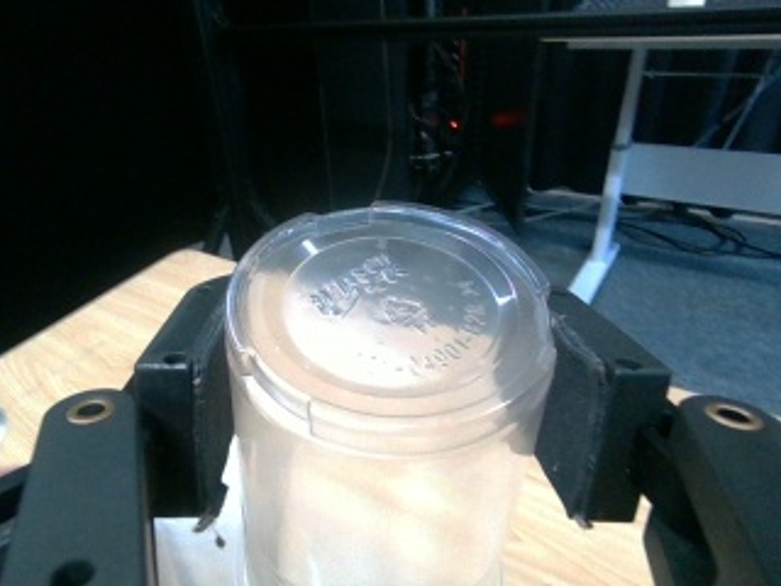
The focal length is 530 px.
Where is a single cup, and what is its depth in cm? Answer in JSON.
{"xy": [386, 394], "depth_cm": 7.5}
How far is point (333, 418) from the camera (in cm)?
7.2
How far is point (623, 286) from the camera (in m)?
1.56
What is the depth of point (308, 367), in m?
0.08
